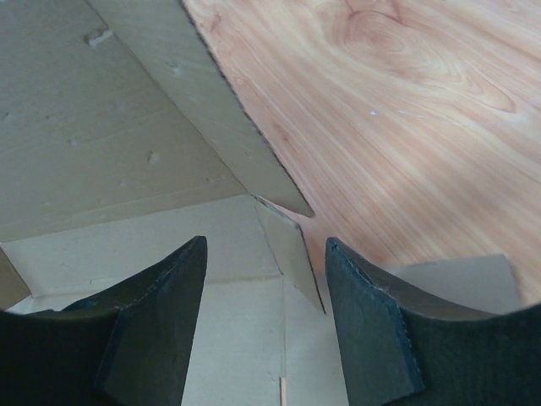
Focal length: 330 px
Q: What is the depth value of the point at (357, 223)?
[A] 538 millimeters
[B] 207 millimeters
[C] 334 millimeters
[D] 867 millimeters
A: [B]
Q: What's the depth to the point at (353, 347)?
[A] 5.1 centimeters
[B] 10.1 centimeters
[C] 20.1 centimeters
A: [B]
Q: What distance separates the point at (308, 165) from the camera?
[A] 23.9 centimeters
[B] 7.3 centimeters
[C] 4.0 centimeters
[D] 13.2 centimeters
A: [A]
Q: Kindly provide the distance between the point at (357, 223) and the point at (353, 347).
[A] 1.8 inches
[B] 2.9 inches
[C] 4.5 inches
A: [C]
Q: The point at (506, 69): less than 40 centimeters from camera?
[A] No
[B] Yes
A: [B]
